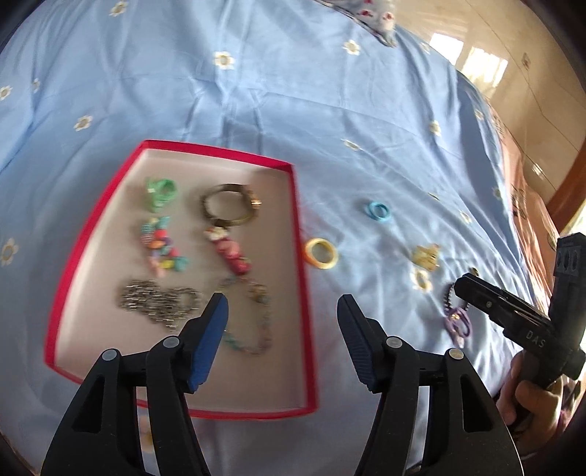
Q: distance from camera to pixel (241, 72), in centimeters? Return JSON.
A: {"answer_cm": 36.4}
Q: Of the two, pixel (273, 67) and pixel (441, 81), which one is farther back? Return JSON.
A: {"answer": "pixel (441, 81)"}
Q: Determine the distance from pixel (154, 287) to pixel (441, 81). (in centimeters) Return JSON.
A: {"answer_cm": 88.4}
